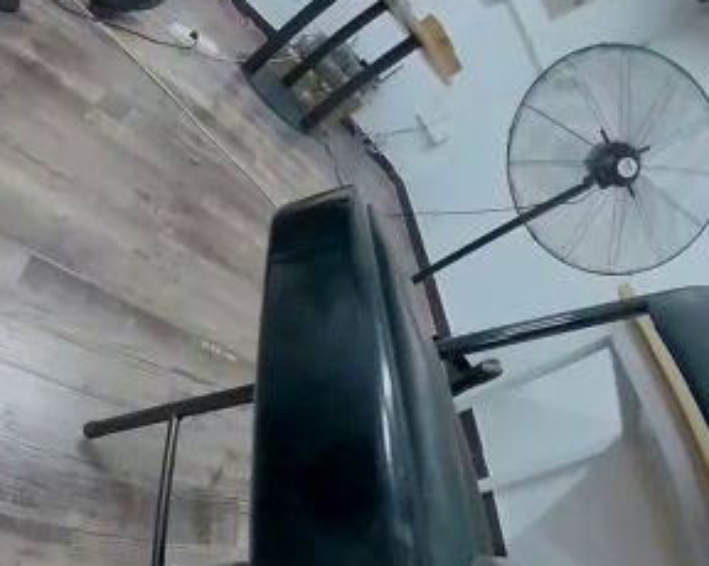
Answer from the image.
| camera-to-point at [33, 500] distance (m) | 0.35 |
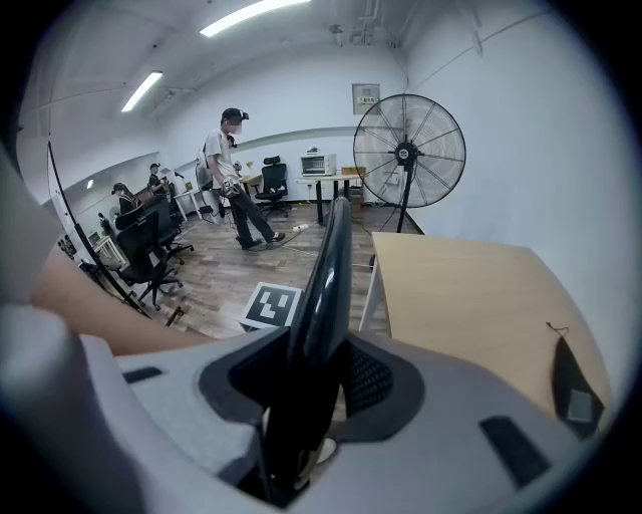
| camera-to-point at [265, 182] distance (m) | 2.93 |
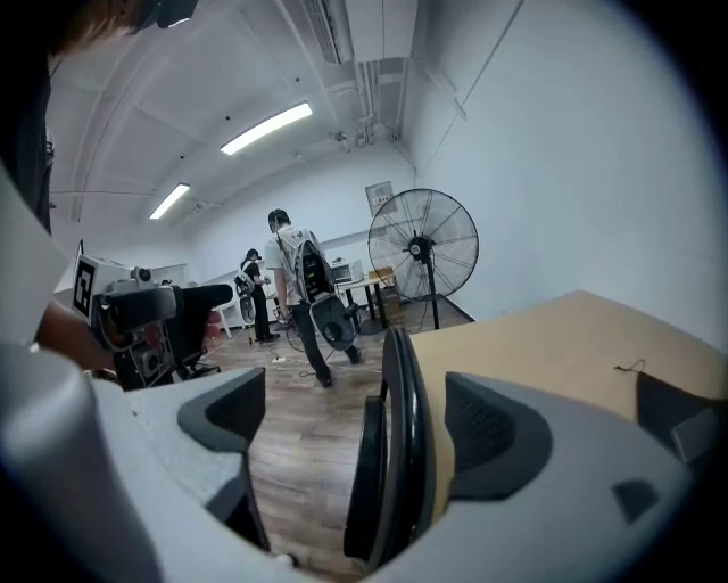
| camera-to-point at [366, 347] distance (m) | 2.06 |
